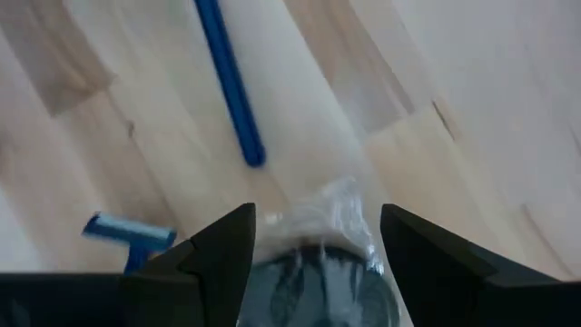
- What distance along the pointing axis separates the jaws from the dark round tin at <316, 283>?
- 0.012 m from the fingertips.
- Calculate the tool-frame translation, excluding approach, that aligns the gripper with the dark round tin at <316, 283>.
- Move the gripper 0.001 m to the right and 0.043 m down.
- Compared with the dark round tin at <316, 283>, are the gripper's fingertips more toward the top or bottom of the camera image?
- The gripper's fingertips are nearer the top of the camera image than the dark round tin at <316, 283>.
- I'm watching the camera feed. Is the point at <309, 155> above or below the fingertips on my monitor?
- The point at <309, 155> appears above the fingertips in the picture.
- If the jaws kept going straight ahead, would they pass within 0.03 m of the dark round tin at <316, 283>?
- no
